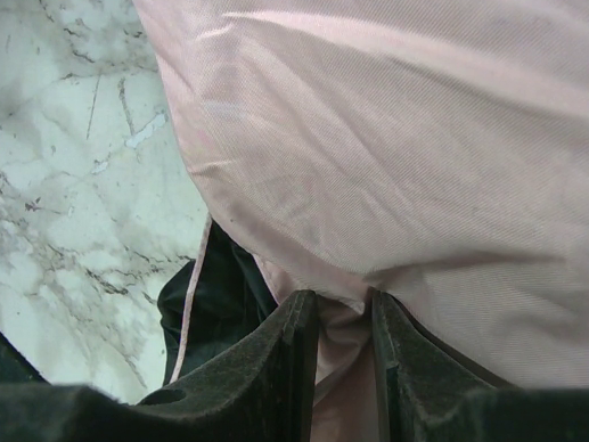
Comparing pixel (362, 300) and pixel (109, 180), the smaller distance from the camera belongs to pixel (362, 300).
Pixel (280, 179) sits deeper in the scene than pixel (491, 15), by 2.2 centimeters.
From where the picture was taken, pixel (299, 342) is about 11.2 centimeters away.
